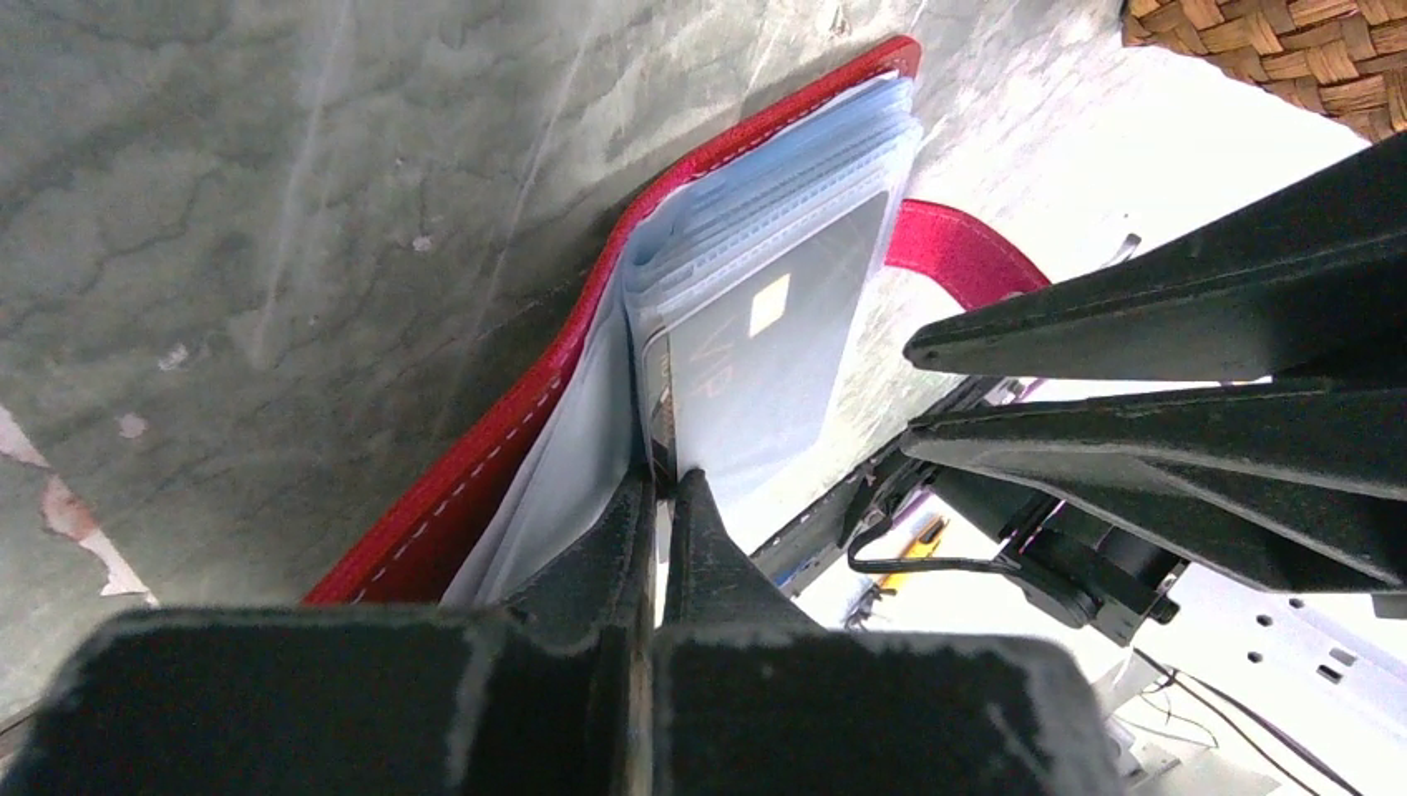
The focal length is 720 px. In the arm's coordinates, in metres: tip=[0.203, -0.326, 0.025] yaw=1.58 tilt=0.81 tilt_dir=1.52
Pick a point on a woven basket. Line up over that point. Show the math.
Woven basket: pixel (1316, 50)
Spot straight below the gripper: (619, 440)
Error right in the picture ≈ 0.186 m
Error up in the picture ≈ 0.041 m
Picture right, in the arm's axes = (cos(yaw), sin(yaw)) = (cos(1.58), sin(1.58)) = (-0.009, 1.000)
Picture up, in the arm's axes = (-sin(yaw), cos(yaw)) = (-1.000, -0.009)
Move = error right · picture right + error up · picture up = 0.186 · (-0.009, 1.000) + 0.041 · (-1.000, -0.009) = (-0.043, 0.186) m
Goal = tip + move = (0.203, -0.326) + (-0.043, 0.186) = (0.160, -0.140) m
Distance to move = √((-0.043)² + 0.186²) = 0.191 m
Lined up to begin with (within 0.02 m)? 0.191 ≥ 0.02, so no
